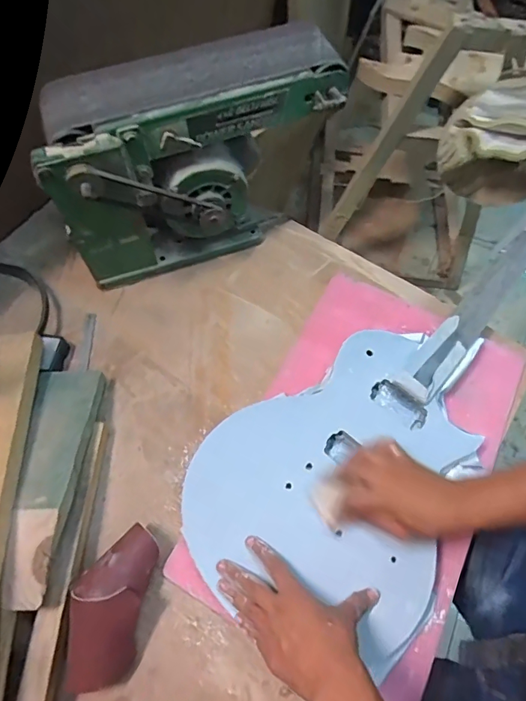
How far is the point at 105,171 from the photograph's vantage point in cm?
53.4

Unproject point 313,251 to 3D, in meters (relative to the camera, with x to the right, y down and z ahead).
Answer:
(0.092, -0.182, 0.775)

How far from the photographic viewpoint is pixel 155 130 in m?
0.547

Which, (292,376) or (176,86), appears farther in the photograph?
(292,376)

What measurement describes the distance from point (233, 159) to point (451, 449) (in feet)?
1.712

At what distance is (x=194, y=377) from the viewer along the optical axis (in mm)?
668

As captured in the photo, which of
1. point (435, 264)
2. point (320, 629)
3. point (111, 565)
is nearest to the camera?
point (320, 629)

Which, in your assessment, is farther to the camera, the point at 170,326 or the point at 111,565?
the point at 170,326

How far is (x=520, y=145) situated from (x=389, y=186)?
0.869 metres

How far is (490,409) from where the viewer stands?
63.3 cm

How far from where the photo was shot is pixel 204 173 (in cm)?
62.3

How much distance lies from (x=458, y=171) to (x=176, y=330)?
0.670 m

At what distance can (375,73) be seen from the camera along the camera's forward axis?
1.083m

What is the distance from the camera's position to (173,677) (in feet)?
1.630

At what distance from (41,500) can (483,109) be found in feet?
3.214

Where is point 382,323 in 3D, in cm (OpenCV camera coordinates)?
(19.7, -4.4, 70.0)

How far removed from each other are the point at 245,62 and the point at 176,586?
0.688 metres

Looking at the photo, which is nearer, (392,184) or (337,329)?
(337,329)

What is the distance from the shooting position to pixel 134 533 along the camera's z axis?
52.5 centimetres

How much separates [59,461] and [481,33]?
1.075 meters

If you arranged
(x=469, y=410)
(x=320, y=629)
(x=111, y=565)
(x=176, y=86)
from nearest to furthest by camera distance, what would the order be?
1. (x=320, y=629)
2. (x=111, y=565)
3. (x=176, y=86)
4. (x=469, y=410)

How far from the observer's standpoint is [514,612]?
0.469m

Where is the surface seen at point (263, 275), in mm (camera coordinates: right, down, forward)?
(2, -131, 743)
